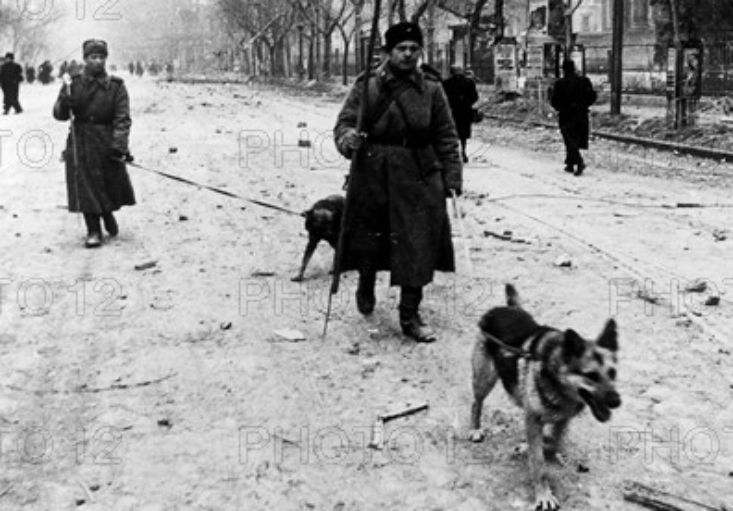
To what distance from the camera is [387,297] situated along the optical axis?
287 inches

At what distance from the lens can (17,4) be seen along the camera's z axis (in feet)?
232

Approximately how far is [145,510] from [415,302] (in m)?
2.62

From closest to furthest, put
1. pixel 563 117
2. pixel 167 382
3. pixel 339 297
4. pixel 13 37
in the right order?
1. pixel 167 382
2. pixel 339 297
3. pixel 563 117
4. pixel 13 37

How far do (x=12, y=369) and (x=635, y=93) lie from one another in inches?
1209

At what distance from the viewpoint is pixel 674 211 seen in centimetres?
1093

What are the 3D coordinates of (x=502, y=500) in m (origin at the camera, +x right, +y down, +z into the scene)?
(0.59, 1.06, 4.04)

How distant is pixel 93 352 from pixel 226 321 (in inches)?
38.2

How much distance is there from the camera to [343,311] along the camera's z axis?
270 inches

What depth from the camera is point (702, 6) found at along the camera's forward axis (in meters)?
37.5

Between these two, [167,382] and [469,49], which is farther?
[469,49]

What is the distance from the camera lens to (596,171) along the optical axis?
49.1 ft

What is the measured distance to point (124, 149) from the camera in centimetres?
915

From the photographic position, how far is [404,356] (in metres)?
5.89

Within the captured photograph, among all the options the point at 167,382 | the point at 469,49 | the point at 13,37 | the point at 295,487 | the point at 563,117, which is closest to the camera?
the point at 295,487

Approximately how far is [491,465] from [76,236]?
6.35 metres

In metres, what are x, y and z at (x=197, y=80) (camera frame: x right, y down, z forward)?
(-12.46, -12.91, 69.04)

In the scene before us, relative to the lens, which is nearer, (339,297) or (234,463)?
(234,463)

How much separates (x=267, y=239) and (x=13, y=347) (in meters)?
3.54

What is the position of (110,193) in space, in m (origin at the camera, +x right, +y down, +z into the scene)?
(-2.48, -0.60, 9.16)

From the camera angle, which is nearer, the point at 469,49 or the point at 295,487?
the point at 295,487

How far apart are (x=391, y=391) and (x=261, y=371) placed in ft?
2.76

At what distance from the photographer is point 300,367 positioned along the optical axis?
5.70m
